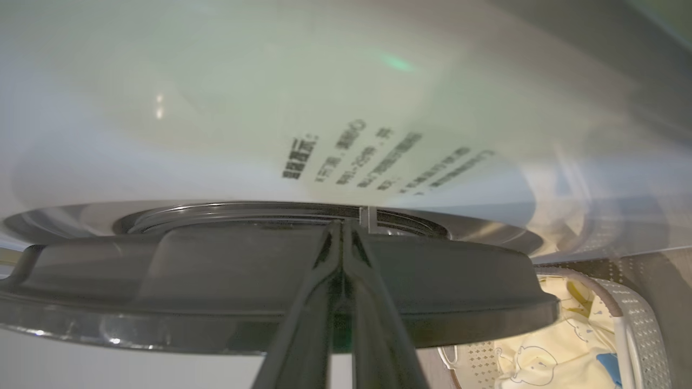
Input: How far apart, point to point, are the surface at x=631, y=324 and the surface at x=562, y=367?
Options: 0.100 meters | 0.071 meters | 0.142 meters | 0.200 meters
Output: 0.100 meters
Input: What's the length of the vector from the surface at x=524, y=371 to the surface at x=602, y=290?
Options: 0.315 meters | 0.155 meters | 0.221 meters | 0.109 meters
Output: 0.155 meters
Input: what is distance of the surface at x=602, y=290 to the camera
Options: 0.498 meters | 0.168 meters | 0.098 meters | 0.290 meters
Output: 0.290 meters
Input: Let me know how far beyond the surface at x=631, y=324 the surface at x=532, y=346 sits along the viewing direction.
Options: 0.080 meters | 0.323 meters | 0.161 meters
Output: 0.080 meters
Input: Distance of the surface at x=562, y=367 from the lens?
Options: 0.588 meters | 0.325 meters | 0.179 meters | 0.099 meters
Output: 0.325 meters
Input: Estimate the distance from the camera to the surface at x=524, y=371.
Options: 0.186 meters | 0.352 meters | 1.264 meters | 0.667 meters
Output: 0.352 meters
Input: Depth of the surface at x=630, y=289 from the viewer?
Options: 0.778 meters | 0.185 meters | 0.482 meters | 0.298 meters
Output: 0.298 meters
Input: Distance of the surface at x=597, y=304 from the lens?
Options: 0.201 meters | 0.863 meters | 0.326 meters | 0.531 meters
Output: 0.326 meters
